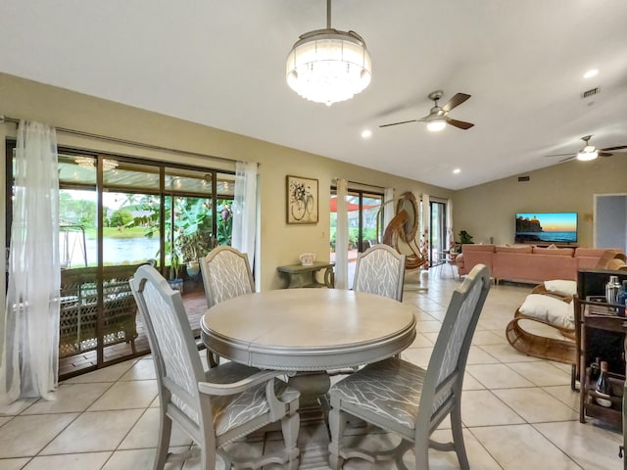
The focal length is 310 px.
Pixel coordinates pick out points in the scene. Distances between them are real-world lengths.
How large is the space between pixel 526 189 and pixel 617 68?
22.3ft

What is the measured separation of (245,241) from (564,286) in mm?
3955

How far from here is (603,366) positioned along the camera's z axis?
193 centimetres

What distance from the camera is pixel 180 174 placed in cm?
329

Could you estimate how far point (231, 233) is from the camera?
371 cm

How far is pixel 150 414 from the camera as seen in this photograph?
206cm

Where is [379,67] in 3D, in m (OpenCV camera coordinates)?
(0.57, -1.46, 2.69)

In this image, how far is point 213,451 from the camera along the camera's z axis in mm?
1225

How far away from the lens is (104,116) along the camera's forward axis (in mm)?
2625

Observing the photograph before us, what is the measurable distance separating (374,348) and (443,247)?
974 cm

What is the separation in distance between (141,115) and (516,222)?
1027 centimetres

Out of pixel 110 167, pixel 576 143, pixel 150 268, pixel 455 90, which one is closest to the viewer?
pixel 150 268

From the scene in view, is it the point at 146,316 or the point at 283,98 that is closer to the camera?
the point at 146,316

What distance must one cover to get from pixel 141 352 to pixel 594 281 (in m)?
3.84

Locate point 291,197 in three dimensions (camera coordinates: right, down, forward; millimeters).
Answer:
(-311, -532, 4371)

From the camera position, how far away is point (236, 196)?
365cm

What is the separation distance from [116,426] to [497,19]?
3846 mm

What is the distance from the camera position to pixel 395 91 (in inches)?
125

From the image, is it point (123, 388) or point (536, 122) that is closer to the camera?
point (123, 388)

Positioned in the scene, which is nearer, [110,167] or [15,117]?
[15,117]

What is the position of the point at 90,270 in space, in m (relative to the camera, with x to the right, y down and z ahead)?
(-1.95, 0.31, 2.71)

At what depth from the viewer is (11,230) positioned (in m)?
2.22

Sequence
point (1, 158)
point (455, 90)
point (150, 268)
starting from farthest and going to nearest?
point (455, 90) > point (1, 158) > point (150, 268)
